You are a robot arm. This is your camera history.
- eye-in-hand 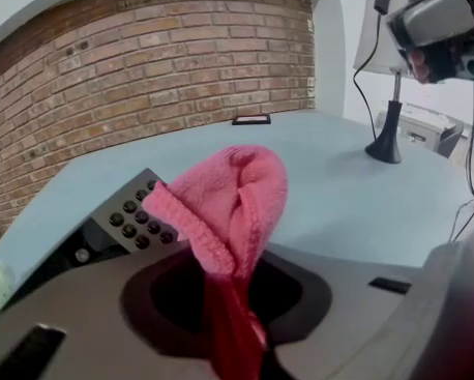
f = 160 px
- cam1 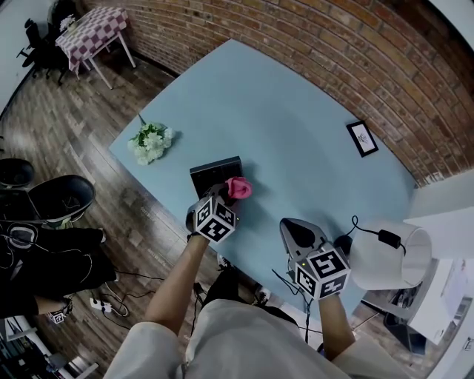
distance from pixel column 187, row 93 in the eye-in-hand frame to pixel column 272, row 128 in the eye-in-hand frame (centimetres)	37.0
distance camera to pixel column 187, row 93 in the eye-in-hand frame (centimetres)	52.9
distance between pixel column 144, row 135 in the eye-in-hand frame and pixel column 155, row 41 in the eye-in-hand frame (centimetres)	39.3
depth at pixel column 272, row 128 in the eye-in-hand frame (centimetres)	53.2
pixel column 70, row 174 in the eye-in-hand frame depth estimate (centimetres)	35.4
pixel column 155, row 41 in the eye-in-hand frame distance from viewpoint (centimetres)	36.6
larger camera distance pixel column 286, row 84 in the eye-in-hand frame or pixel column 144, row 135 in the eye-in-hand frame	pixel column 286, row 84 in the eye-in-hand frame
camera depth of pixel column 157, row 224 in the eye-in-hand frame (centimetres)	12.0
